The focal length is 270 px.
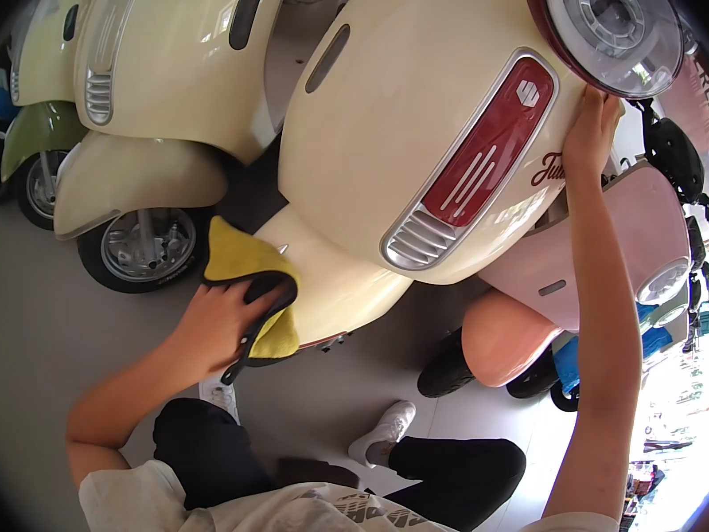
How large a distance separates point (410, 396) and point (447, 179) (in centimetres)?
82.4

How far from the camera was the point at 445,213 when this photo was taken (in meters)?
0.255

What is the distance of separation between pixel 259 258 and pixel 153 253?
1.204 ft

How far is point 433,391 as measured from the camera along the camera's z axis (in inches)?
27.67

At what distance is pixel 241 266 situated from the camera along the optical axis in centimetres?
31.6

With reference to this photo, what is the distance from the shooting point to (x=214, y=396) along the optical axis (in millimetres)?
606

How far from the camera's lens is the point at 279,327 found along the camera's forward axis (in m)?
0.319

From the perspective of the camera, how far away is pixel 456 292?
92.9 cm

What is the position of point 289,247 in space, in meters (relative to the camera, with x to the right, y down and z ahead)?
(-0.091, -0.026, 0.372)

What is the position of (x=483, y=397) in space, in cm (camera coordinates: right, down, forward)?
(53.5, 54.4, 94.5)

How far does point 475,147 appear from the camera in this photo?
8.23 inches

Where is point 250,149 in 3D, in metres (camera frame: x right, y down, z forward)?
(-0.218, -0.247, 0.510)

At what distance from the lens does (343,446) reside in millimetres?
733

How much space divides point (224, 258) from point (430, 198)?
10.38 inches

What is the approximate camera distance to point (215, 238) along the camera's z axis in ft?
1.200
